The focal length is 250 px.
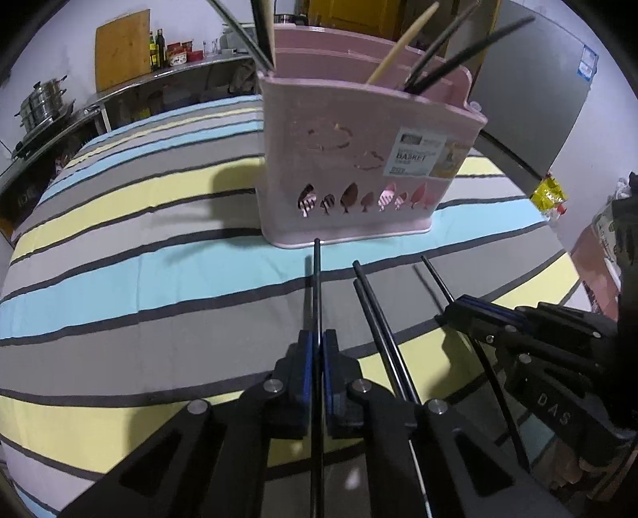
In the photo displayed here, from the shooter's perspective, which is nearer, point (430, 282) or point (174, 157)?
point (430, 282)

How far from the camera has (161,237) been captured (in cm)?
15.7

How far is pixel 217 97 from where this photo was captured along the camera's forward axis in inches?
41.62

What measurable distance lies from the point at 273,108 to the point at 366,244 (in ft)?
0.373

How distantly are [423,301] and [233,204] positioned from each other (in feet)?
0.522

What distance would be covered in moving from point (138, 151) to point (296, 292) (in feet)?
0.926

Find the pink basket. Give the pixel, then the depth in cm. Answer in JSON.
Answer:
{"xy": [339, 167], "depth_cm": 12.7}

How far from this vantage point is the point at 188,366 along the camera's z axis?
4.49 inches

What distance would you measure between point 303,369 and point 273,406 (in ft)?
0.065

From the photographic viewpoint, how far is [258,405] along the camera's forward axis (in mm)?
69

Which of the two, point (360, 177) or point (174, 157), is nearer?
point (360, 177)

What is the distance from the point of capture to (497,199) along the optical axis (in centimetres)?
24.2

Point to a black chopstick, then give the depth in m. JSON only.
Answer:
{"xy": [318, 287], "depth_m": 0.142}

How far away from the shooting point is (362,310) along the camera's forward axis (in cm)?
14.5

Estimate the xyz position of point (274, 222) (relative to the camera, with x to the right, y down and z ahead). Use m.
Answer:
(-0.027, -0.033, 0.156)

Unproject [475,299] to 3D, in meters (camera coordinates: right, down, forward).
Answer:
(0.104, 0.017, 0.134)

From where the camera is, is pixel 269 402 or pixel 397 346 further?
pixel 397 346

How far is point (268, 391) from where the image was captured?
0.249 feet

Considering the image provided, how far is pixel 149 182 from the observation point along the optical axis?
190mm
